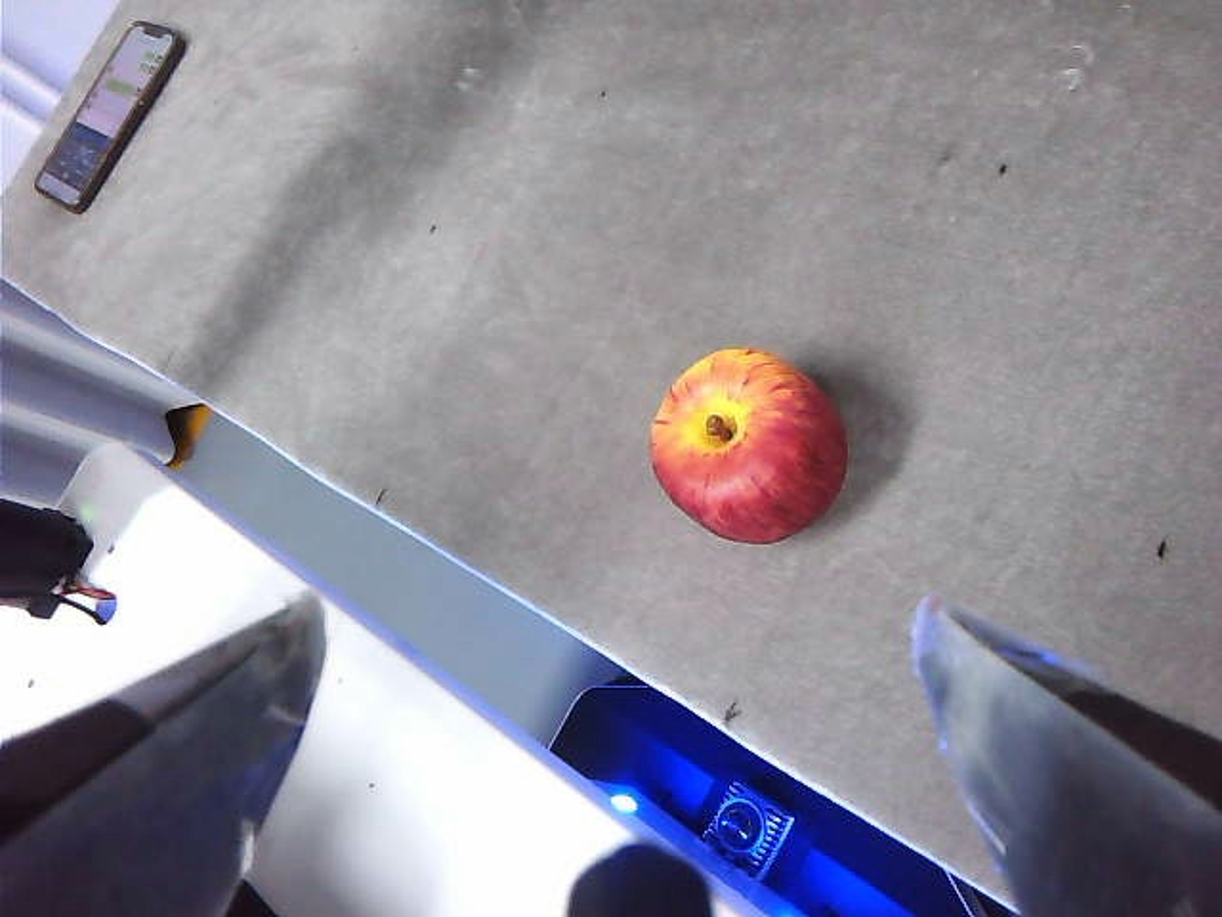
[request] Someone wants to drag the apple to the phone. Do they drag it right or left in the picture?
[reply] left
[request] Is the phone supposed to come closer to the camera or go farther from the camera to get to the apple?
[reply] closer
[request] Starting from the phone, which way in the image do you go to reach the apple: up or down?
[reply] down
[request] Would the apple be narrow enough to fit between fingers spread 4 cm apart?
[reply] no
